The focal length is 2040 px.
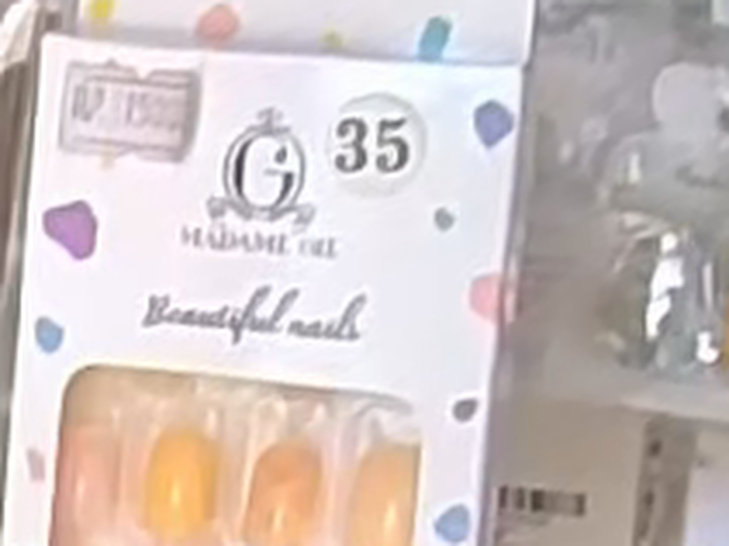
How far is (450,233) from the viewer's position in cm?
27.6

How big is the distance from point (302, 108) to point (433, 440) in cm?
4.8

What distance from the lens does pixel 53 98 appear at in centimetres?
29.0

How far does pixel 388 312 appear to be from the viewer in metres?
0.276

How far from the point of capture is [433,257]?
0.906ft

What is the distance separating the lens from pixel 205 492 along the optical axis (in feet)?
0.945

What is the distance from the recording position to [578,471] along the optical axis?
42.7 cm

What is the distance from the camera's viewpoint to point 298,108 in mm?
281

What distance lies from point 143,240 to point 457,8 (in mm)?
54

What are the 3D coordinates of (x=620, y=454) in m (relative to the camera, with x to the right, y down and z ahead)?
(0.052, 0.037, 0.425)

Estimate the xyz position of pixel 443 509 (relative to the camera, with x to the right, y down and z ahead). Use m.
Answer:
(0.011, 0.032, 0.275)

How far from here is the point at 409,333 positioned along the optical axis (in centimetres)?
27.6

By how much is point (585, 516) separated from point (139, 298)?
0.168 metres

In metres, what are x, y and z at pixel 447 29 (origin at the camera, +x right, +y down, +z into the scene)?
(0.011, -0.033, 0.288)

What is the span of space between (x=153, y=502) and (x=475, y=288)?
0.184 ft

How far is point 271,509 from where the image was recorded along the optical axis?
0.938ft
